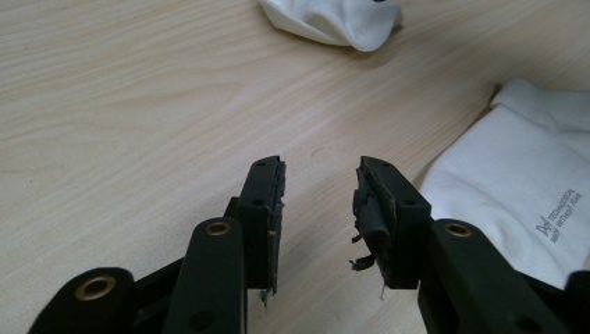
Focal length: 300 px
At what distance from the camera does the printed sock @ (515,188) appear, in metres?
Looks like 0.161 m.

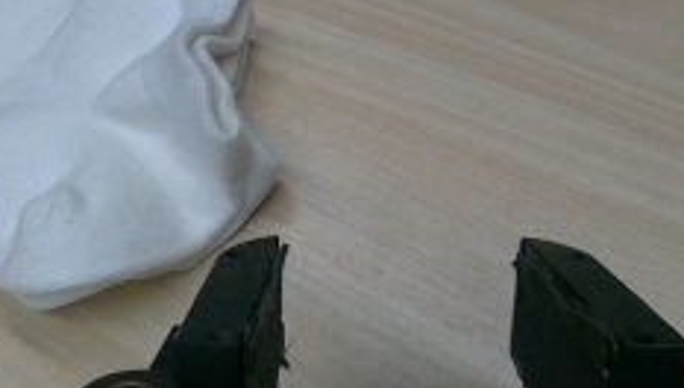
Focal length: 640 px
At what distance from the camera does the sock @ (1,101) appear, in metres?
Looks like 0.165 m.

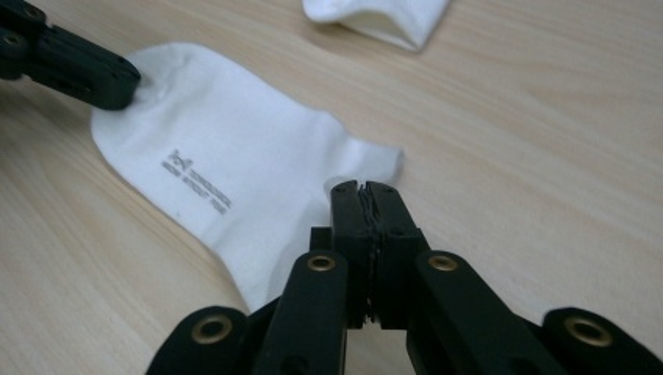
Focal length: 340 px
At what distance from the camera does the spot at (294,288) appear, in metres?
Looks like 0.063 m.

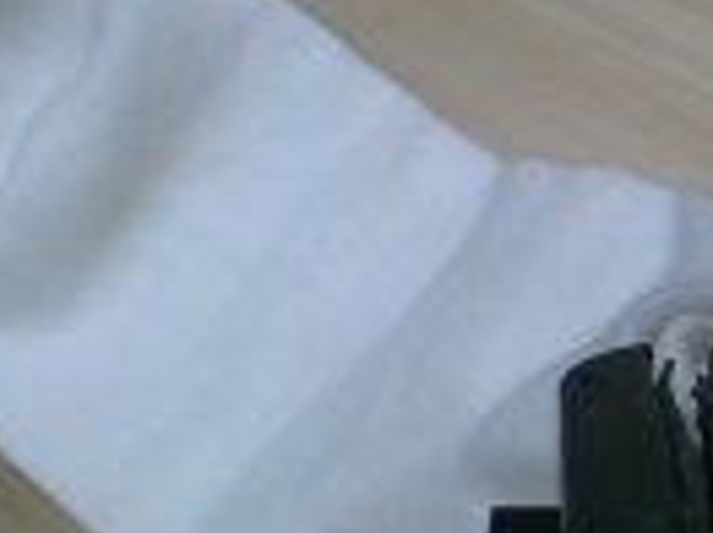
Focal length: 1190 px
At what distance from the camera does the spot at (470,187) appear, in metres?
Looks like 0.180 m.

